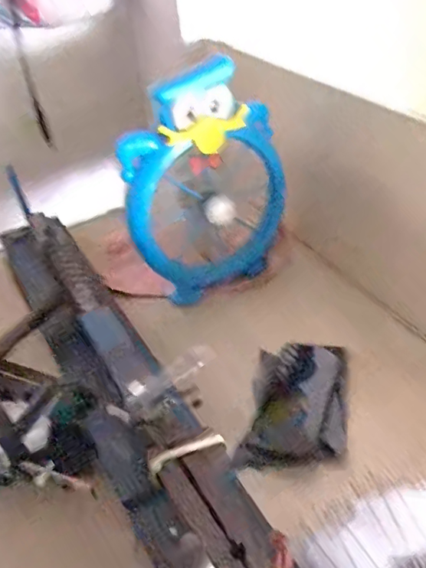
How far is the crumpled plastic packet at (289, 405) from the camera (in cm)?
59.4
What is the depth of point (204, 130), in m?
0.64
